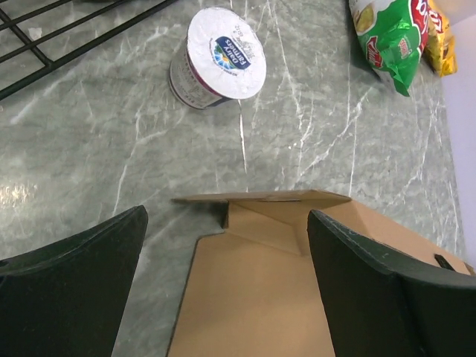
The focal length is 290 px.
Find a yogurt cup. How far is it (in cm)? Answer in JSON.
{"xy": [219, 63], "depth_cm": 22.0}
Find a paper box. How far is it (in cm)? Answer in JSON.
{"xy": [251, 304], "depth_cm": 27.2}
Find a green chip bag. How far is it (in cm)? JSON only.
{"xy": [390, 26], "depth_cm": 36.9}
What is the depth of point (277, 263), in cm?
29.0
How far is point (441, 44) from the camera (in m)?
0.567
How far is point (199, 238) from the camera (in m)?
0.264
